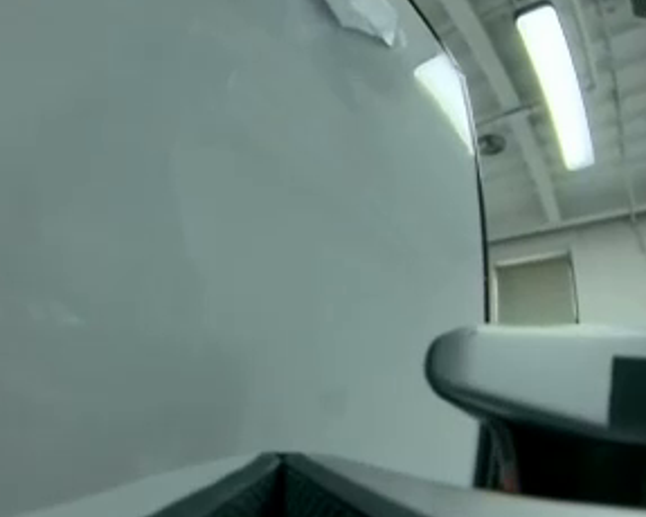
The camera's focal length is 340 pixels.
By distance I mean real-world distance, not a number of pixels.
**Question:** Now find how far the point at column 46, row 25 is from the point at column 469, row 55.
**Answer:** 79.3 inches

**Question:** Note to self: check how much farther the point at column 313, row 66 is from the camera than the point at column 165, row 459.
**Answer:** 5.1 inches

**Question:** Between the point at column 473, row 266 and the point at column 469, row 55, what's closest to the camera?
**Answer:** the point at column 473, row 266

